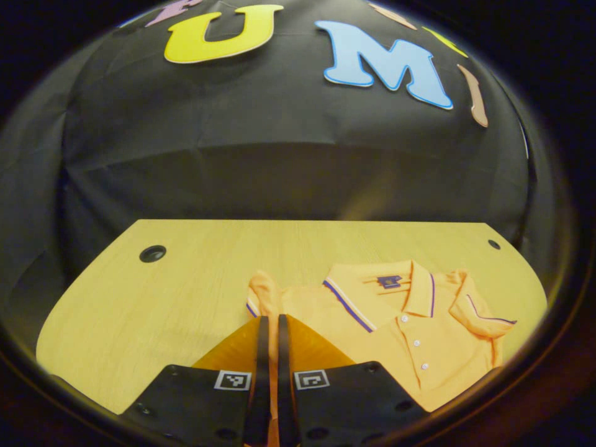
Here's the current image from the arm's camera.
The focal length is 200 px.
**Question:** Say which is more distant from the camera: the shirt seen at (402, 335) or the spot at (117, 194).
a: the spot at (117, 194)
b: the shirt seen at (402, 335)
**Answer:** a: the spot at (117, 194)

**Question:** How far are the shirt seen at (402, 335) and the spot at (415, 300) from each other?
a: 6.3 centimeters
b: 4.0 centimeters
c: 9.9 centimeters
d: 2.6 centimeters
**Answer:** a: 6.3 centimeters

**Question:** Which is nearer to us in this shot, the spot at (331, 179) or the spot at (305, 274)?
a: the spot at (331, 179)
b: the spot at (305, 274)
**Answer:** b: the spot at (305, 274)

**Question:** please estimate depth for the spot at (288, 343)
a: 9.4 centimeters
b: 5.4 centimeters
c: 3.1 centimeters
**Answer:** a: 9.4 centimeters

